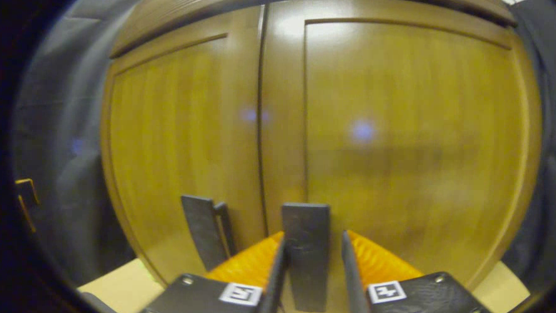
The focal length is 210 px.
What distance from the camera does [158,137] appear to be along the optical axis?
18.0cm

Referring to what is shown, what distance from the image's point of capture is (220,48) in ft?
0.49

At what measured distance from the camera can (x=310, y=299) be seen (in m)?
0.12

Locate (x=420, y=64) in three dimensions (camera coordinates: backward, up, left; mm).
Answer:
(-105, 78, -102)

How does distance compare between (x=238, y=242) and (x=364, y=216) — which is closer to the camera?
(x=364, y=216)

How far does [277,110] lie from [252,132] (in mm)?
26

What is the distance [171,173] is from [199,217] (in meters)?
0.08

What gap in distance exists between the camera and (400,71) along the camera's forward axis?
0.11 m

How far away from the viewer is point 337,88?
0.13 meters

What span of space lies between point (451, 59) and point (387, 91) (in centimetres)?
7.1

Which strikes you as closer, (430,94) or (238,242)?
(430,94)

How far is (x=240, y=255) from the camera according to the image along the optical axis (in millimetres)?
110

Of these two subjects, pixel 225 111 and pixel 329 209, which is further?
pixel 225 111

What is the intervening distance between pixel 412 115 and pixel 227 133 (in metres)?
0.14

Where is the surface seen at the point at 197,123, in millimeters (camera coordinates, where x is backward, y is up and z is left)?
(-165, 32, 71)

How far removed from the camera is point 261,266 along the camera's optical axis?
0.10 metres

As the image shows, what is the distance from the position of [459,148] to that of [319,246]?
133 millimetres

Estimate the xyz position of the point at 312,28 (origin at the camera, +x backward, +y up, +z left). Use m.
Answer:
(-0.125, 0.113, -0.022)

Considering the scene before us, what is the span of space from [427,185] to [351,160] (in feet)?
0.21

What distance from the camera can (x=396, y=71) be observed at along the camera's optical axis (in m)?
0.11

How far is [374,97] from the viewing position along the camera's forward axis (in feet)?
0.40
